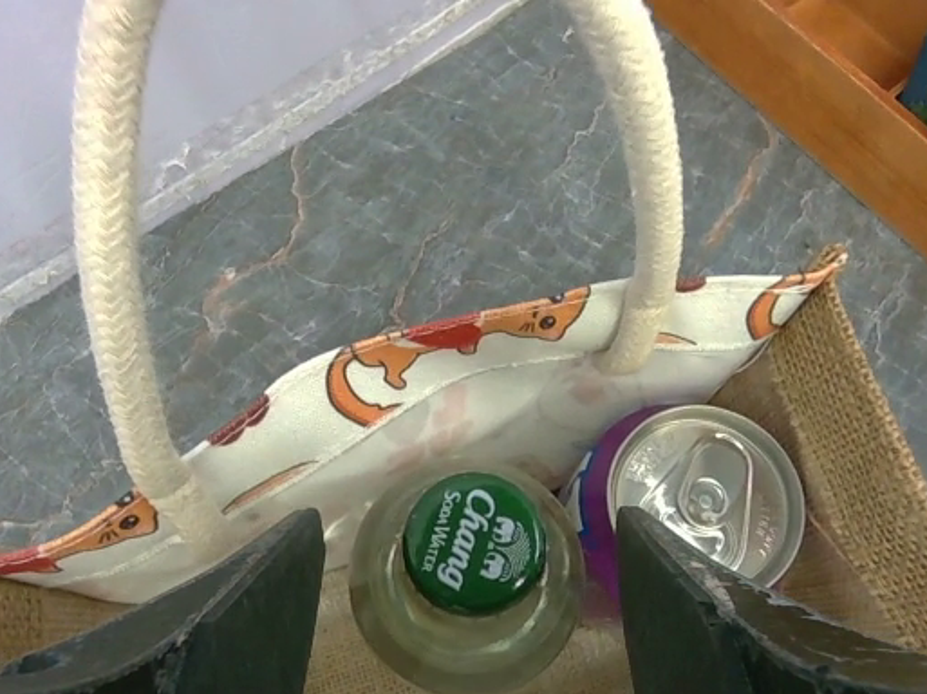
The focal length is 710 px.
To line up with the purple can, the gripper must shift right.
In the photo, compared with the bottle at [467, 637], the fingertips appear higher.
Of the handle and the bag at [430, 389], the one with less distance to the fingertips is the bag.
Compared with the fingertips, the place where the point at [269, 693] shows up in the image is lower.
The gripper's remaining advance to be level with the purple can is 2.8 centimetres.
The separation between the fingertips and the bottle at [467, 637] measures 2.8 centimetres.
